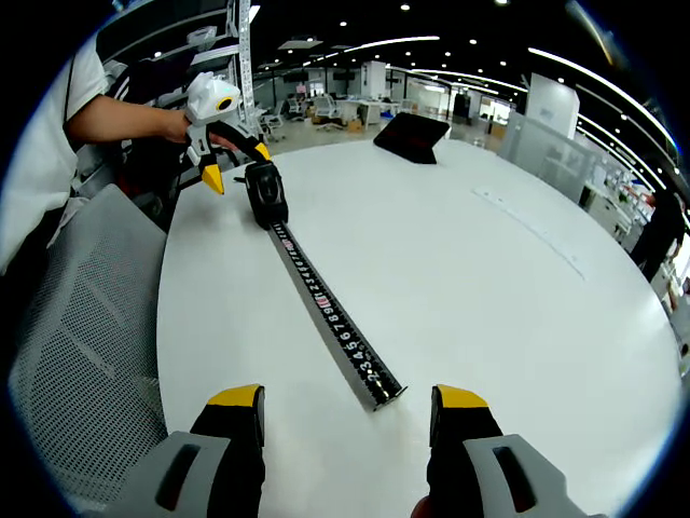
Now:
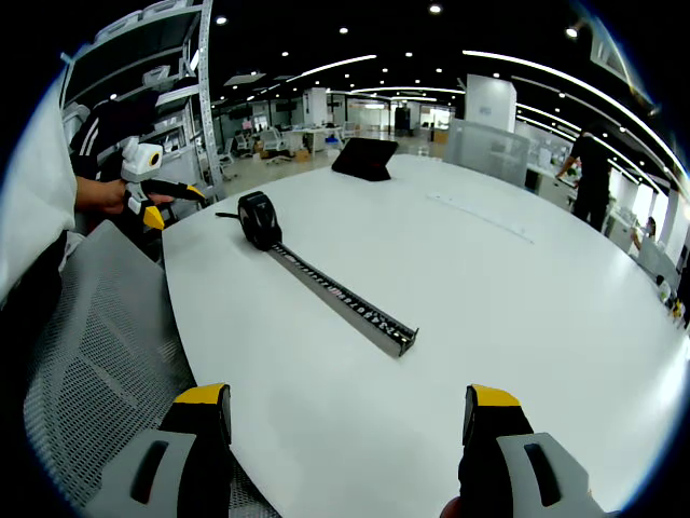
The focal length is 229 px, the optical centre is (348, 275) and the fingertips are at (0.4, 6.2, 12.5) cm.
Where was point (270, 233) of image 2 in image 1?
[272, 211]
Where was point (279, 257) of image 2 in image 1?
[277, 241]
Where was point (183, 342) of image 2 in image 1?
[158, 320]
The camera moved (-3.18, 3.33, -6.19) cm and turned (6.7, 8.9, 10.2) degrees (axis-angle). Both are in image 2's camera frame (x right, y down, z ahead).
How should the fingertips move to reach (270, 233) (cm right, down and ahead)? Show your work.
Match in image 1: (272, 211)
Lens distortion: small
Corrected for the turn = (272, 211) rotated by (-6.7, -8.9, -10.2) degrees = (224, 254)
Parallax in x = 224 - 270 = -46 px
Pixels from centre = 224 - 348 = -124 px
Depth = (focal length * move right - pixels from centre * move ahead) / parallax = (229 * (-3.18) - (-124) * (-6.19)) / (-46) = (-728.22 - 767.56) / (-46) = -1495.78 / (-46) = 32.5 cm
Right of the camera ≈ -11.8 cm
Down from the camera ≈ -6.2 cm
Offset = (right, down, depth) - fingertips = (-11.8, -6.2, 32.5) - (0.4, 6.2, 12.5) = (-12.2, -12.4, 20.0) cm
Between the fingers? no
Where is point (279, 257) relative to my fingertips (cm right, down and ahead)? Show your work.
Match in image 1: (277, 241)
Lens distortion: small
Corrected for the turn = (277, 241) rotated by (-6.7, -8.9, -10.2) degrees = (234, 284)
Parallax in x = 234 - 279 = -45 px
Pixels from centre = 234 - 348 = -114 px
Depth = (focal length * move right - pixels from centre * move ahead) / parallax = (229 * (-3.18) - (-114) * (-6.19)) / (-45) = (-728.22 - 705.66) / (-45) = -1433.88 / (-45) = 31.9 cm
Right of the camera ≈ -9.9 cm
Down from the camera ≈ -2.6 cm
Offset = (right, down, depth) - fingertips = (-9.9, -2.6, 31.9) - (0.4, 6.2, 12.5) = (-10.3, -8.8, 19.4) cm
Between the fingers? no
